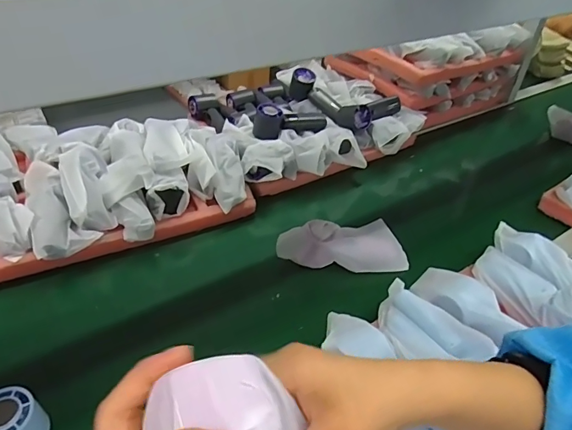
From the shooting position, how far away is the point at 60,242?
1.976 ft

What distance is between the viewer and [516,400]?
28.3 cm

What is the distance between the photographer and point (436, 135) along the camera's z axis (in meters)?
1.113

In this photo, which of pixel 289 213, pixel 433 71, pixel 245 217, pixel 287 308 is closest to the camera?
pixel 287 308

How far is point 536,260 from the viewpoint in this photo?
608 millimetres

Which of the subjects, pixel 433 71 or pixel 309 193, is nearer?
pixel 309 193

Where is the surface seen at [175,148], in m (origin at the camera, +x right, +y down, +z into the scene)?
(-0.198, -0.119, 0.765)

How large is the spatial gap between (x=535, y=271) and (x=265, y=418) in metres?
0.552

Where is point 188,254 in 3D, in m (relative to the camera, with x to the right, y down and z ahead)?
(-0.178, 0.072, 0.775)

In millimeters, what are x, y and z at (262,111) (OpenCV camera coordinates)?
(-47, -201, 830)

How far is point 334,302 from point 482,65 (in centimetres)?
77.9

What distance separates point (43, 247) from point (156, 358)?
453mm

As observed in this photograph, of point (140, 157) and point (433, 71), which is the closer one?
point (140, 157)

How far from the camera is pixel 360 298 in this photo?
60.4 centimetres

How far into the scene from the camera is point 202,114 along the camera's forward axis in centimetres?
94.6

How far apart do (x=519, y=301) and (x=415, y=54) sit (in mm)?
642

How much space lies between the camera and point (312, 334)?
1.854 feet

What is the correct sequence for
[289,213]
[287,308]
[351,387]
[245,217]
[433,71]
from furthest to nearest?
[433,71] → [289,213] → [245,217] → [287,308] → [351,387]

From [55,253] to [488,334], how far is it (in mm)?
578

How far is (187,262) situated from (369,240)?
322mm

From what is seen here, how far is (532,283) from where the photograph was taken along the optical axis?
570mm

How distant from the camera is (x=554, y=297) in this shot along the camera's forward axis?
53.4 cm
